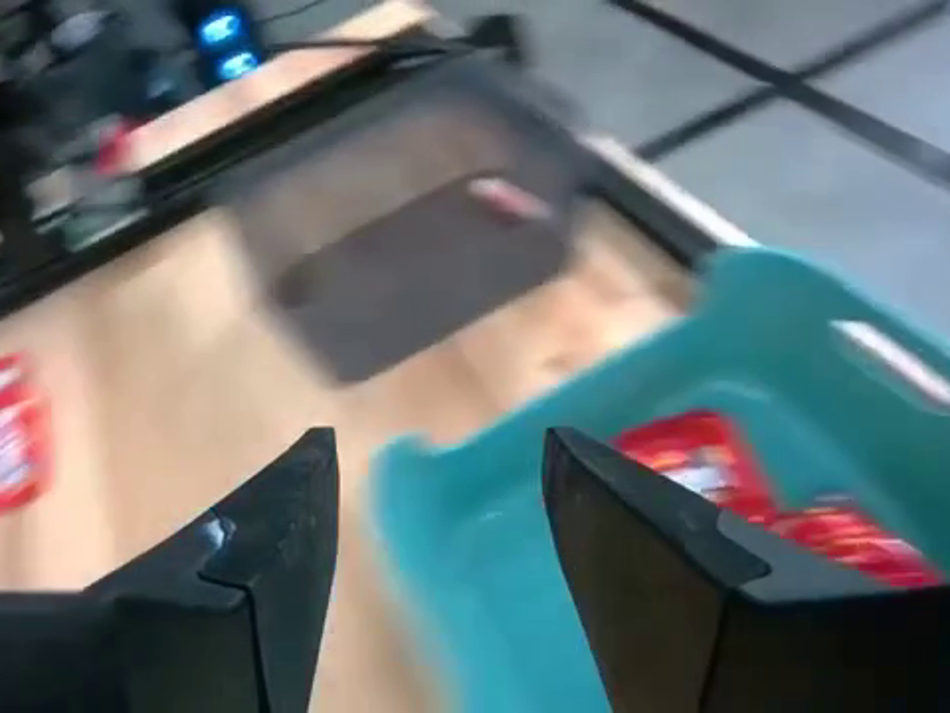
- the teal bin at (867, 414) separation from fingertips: 0.234 metres.
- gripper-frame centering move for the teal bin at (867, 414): 0.180 metres to the right, then 0.059 metres down.
